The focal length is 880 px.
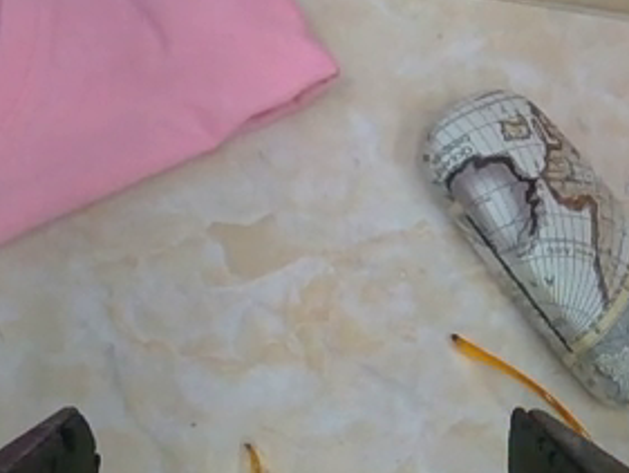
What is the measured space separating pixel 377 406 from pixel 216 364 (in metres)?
0.07

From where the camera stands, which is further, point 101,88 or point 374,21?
point 374,21

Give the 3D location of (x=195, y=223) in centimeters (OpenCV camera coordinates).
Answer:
(-5.2, -0.5, 38.7)

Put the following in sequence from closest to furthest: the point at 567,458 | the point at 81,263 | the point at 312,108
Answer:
the point at 567,458
the point at 81,263
the point at 312,108

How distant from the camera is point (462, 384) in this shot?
0.39 metres

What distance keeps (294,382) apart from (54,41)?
6.95 inches

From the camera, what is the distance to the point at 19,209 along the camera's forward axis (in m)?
0.35

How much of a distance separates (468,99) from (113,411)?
0.21 metres

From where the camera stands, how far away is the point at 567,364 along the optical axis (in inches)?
15.18

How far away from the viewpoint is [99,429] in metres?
0.35

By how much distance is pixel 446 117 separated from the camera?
15.49 inches

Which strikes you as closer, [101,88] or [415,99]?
[101,88]

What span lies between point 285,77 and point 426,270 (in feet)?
0.35

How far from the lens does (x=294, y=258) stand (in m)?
0.39

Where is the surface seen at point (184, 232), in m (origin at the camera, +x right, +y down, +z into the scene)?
(-0.057, -0.002, 0.385)

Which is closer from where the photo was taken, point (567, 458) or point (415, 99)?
point (567, 458)

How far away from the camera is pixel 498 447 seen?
0.38 m

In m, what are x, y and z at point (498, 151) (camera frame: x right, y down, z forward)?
(0.079, -0.036, 0.382)

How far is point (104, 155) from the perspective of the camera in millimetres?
372

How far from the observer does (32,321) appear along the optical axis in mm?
361

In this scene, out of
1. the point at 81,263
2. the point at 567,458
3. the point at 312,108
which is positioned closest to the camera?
the point at 567,458

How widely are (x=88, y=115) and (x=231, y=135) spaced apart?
65 mm

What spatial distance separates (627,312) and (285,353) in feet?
0.48
